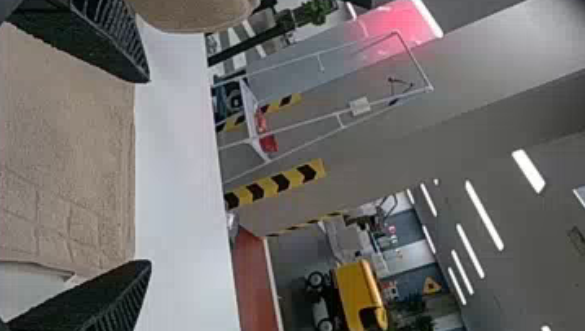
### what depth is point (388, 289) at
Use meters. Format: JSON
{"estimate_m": 12.273}

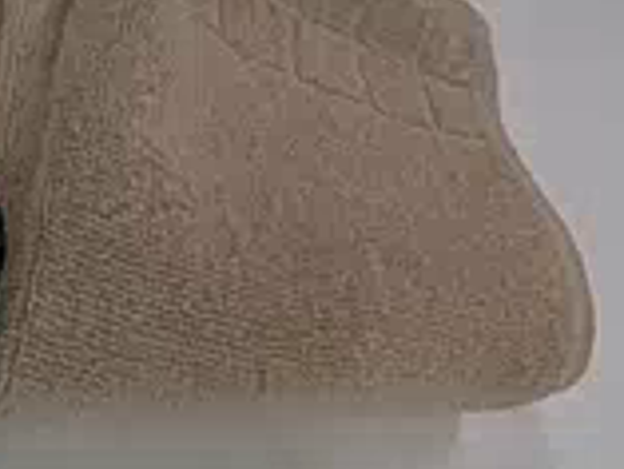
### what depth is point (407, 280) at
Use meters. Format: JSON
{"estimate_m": 0.249}

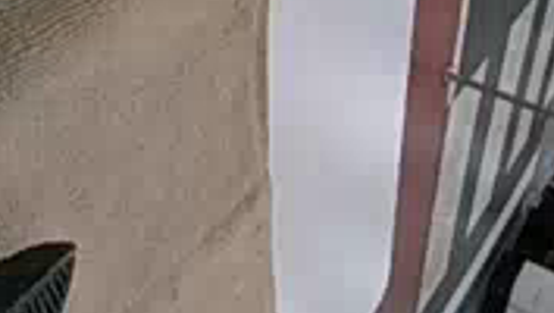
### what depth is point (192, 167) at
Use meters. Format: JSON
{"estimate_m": 0.347}

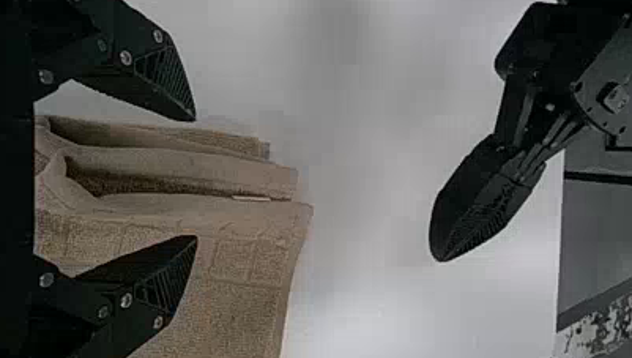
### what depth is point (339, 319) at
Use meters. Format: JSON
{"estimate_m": 0.340}

